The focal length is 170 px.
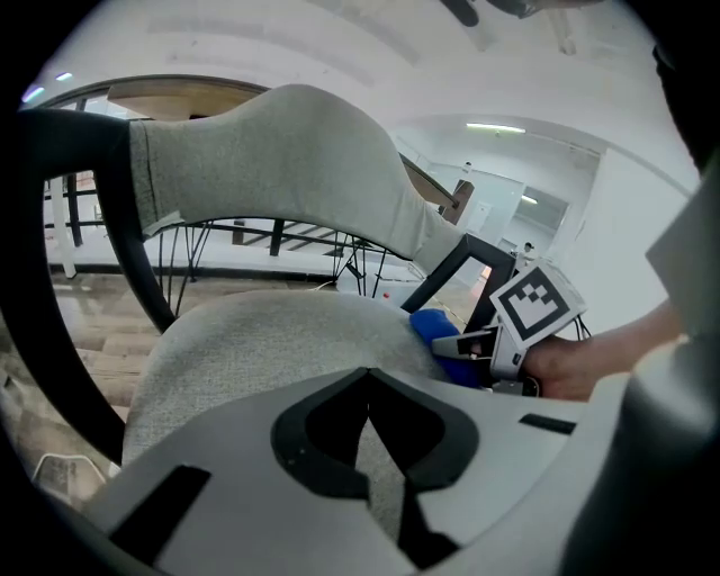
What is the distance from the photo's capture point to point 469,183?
1.452 meters

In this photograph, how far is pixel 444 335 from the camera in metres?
0.236

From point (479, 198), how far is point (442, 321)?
387.1 cm

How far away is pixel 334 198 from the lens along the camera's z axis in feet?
1.025

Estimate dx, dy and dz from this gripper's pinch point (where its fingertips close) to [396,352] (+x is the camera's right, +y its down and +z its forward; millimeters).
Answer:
(39, 37, 109)

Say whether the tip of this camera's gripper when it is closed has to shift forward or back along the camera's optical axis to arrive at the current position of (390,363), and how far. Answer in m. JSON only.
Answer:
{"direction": "forward", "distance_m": 0.087}

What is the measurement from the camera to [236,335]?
15.4 cm

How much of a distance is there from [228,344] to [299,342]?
76 mm

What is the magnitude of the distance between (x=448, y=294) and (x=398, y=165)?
6.980 feet

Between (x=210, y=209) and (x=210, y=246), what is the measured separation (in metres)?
1.011

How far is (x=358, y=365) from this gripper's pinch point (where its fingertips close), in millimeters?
80

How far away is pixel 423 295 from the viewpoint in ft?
1.184

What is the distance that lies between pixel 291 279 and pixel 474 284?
332.1 centimetres

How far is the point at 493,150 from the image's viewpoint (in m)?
2.299

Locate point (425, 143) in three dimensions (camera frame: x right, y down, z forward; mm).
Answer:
(1469, -3282, 3076)

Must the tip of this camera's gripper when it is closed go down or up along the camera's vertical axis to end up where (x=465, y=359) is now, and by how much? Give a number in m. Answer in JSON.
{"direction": "down", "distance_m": 0.039}

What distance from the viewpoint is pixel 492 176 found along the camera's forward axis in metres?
2.537

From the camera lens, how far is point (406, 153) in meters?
3.325

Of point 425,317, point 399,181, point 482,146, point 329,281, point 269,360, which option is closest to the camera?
point 269,360

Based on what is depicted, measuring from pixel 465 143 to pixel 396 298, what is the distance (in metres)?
4.134

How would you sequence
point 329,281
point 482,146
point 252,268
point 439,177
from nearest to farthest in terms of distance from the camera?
point 252,268
point 329,281
point 482,146
point 439,177

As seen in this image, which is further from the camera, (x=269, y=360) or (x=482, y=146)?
(x=482, y=146)

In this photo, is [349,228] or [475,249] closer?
[475,249]

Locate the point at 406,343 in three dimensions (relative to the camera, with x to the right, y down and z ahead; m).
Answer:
(0.067, 0.086, 0.243)

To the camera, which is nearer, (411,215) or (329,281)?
(411,215)

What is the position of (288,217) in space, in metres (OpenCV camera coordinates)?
(-0.135, -0.128, 0.289)

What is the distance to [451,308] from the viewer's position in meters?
1.740
